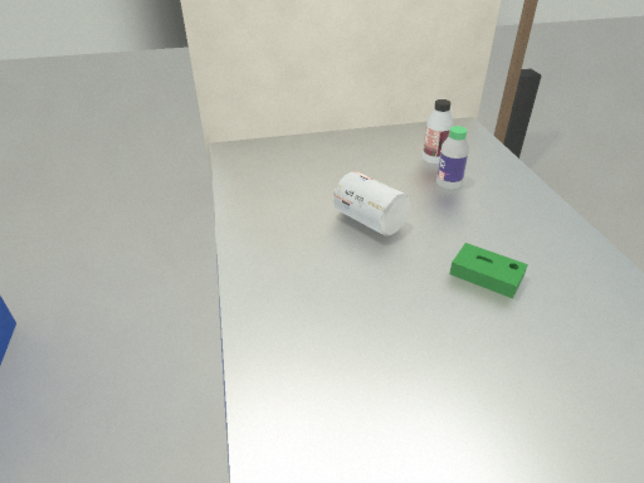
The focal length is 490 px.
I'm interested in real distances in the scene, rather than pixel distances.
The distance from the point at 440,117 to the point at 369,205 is 29.1 centimeters.
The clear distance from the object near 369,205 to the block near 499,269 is 10.8 centimeters.
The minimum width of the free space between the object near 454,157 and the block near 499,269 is 19.3 centimeters.
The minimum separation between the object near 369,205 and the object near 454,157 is 14.1 centimeters.
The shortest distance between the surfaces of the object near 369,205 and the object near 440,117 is 20.3 centimeters.
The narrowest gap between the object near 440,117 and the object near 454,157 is 4.9 centimeters.
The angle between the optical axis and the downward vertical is 52 deg.
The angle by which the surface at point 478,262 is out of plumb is 85 deg.
